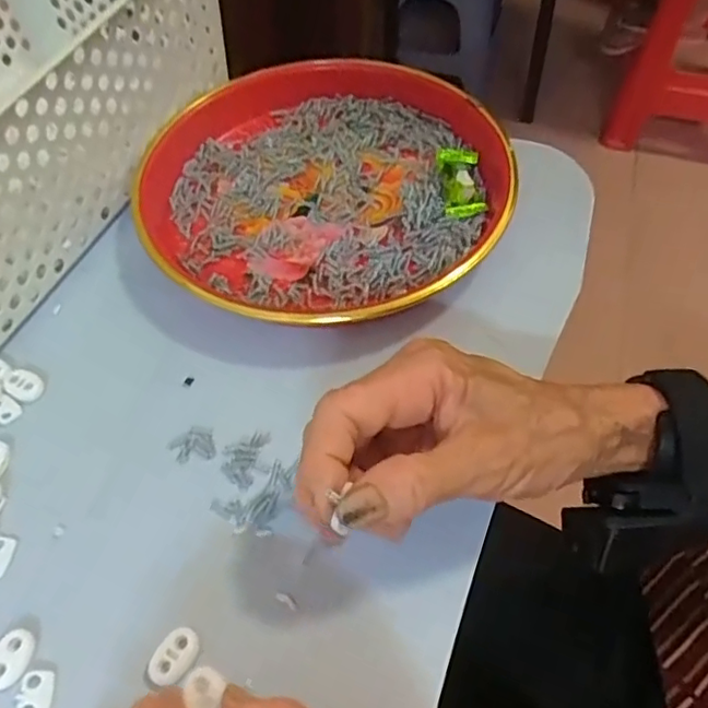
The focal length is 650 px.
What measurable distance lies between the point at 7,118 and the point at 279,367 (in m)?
0.17

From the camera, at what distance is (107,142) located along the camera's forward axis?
36.9 cm

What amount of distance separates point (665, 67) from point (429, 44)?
60.9 cm

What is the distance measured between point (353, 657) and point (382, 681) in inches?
0.56

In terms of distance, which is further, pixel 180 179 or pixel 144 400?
pixel 180 179

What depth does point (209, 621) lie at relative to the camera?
265 millimetres

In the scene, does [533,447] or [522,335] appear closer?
[533,447]

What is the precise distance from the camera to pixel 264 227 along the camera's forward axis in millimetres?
391

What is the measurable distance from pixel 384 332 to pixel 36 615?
20.4 cm

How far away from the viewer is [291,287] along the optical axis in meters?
0.36

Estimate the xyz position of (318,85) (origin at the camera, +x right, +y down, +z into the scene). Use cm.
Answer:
(-2.4, -18.4, 44.7)

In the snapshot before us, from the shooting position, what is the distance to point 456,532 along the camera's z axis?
281 millimetres

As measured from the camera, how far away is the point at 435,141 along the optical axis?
0.42 metres

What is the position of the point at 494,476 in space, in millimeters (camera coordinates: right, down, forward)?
(50, 44, 233)

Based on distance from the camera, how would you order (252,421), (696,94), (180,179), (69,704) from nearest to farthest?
(69,704), (252,421), (180,179), (696,94)

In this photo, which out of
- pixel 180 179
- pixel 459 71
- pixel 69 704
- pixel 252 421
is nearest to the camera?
pixel 69 704

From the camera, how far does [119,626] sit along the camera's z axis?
0.877ft

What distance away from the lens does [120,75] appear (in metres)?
0.36

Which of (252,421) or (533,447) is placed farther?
(252,421)

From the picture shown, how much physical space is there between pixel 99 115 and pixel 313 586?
27.0cm

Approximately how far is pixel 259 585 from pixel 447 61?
179.8cm

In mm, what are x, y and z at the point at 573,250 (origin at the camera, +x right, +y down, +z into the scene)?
(170, -80, 506)

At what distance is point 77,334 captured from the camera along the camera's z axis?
35.9cm
